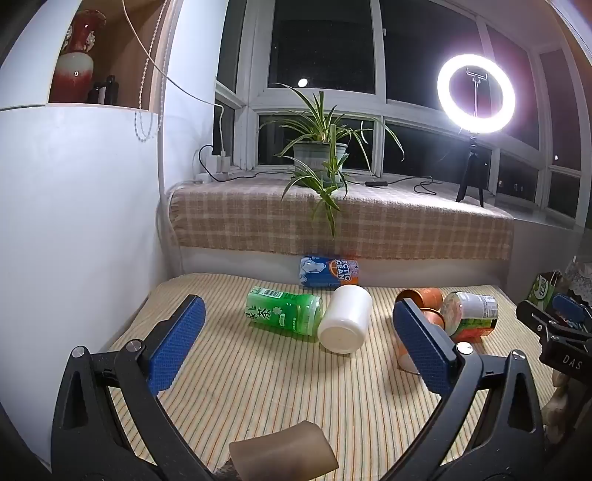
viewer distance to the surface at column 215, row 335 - 32.7 centimetres
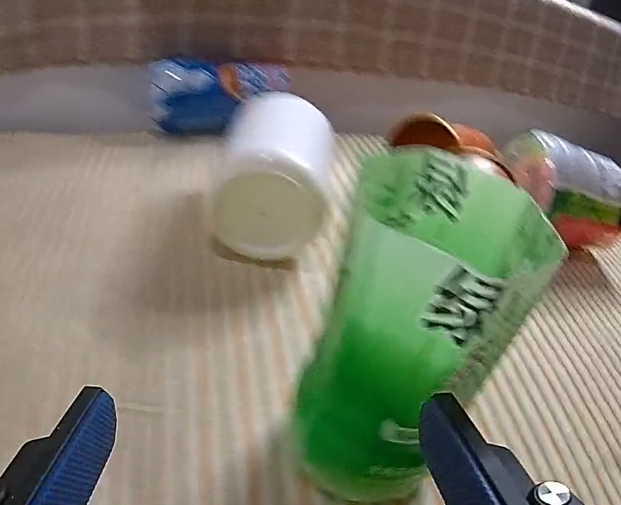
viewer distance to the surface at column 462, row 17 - 43.8 centimetres
